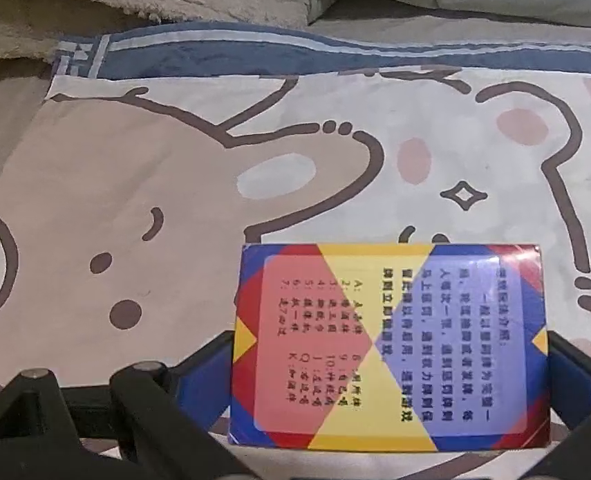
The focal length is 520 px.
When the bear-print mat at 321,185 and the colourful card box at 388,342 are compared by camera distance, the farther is the bear-print mat.
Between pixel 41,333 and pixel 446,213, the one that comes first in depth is pixel 41,333.
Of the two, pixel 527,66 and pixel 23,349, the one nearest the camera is pixel 23,349.
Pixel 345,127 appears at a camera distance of 447 millimetres.
